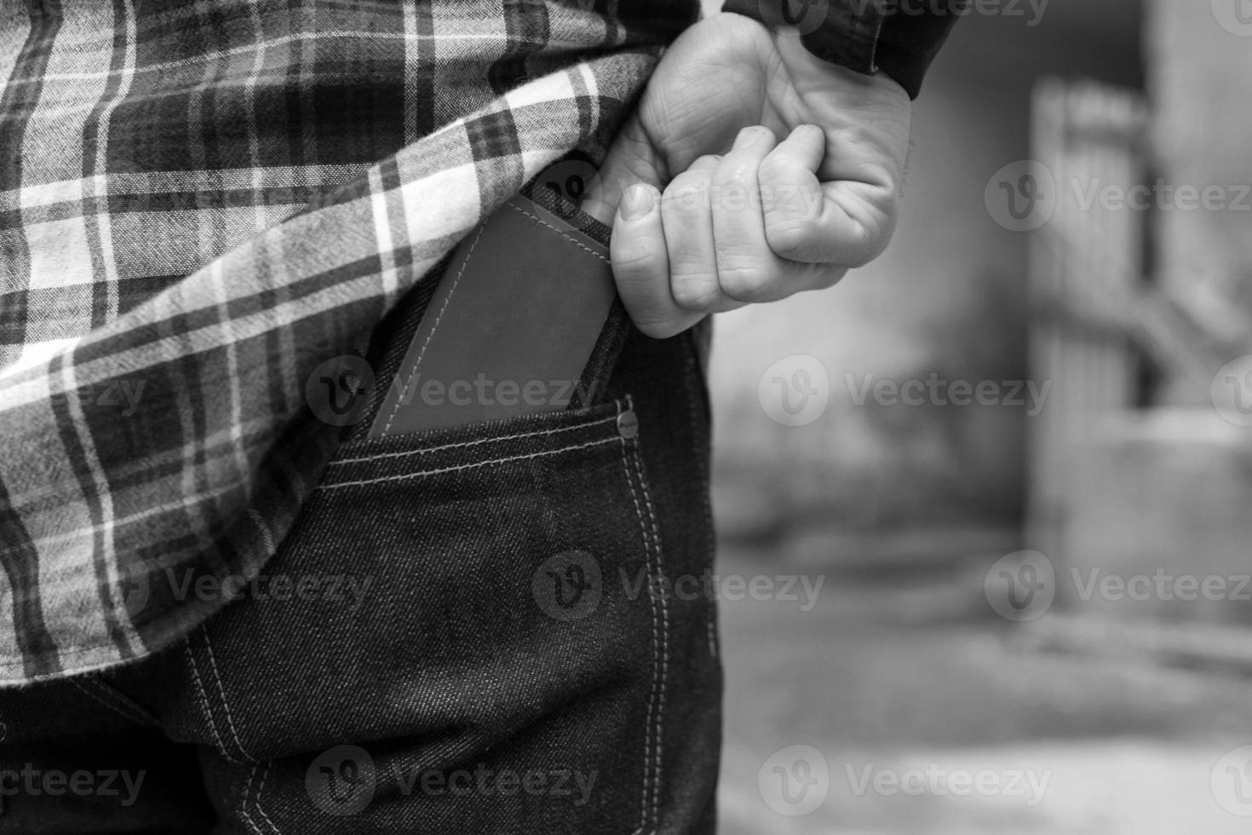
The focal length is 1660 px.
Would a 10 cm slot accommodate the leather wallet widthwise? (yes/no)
Yes
